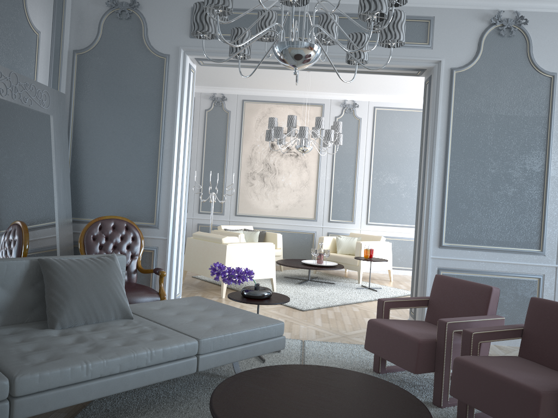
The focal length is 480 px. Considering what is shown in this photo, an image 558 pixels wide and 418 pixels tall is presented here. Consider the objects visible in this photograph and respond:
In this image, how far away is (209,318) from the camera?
2646 millimetres

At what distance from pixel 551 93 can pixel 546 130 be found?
29 centimetres

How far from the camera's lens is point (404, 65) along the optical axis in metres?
3.90

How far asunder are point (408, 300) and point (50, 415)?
2.07 metres

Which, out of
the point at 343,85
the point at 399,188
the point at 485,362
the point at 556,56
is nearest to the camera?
the point at 485,362

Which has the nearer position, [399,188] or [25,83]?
[25,83]

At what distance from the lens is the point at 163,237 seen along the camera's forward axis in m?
4.00

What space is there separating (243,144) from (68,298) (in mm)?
5508

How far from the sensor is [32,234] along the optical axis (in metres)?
3.40

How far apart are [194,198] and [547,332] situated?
5.97 m

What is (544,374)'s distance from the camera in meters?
2.13

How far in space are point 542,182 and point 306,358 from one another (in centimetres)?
233

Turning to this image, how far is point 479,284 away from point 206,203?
538cm

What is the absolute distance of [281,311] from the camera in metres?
4.51

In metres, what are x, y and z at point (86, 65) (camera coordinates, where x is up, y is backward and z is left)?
(1.13, -4.04, 1.61)

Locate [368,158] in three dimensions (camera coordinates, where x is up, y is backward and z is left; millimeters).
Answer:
(661, -7507, -1393)

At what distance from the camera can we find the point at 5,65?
323cm

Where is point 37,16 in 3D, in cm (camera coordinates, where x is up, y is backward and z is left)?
(137, -357, 178)

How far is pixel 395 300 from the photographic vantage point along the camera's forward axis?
301 centimetres

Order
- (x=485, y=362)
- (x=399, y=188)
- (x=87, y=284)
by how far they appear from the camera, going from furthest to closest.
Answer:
(x=399, y=188) > (x=87, y=284) > (x=485, y=362)

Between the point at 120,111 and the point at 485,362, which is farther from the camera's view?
the point at 120,111

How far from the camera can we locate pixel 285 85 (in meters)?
7.16

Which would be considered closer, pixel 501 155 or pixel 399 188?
pixel 501 155
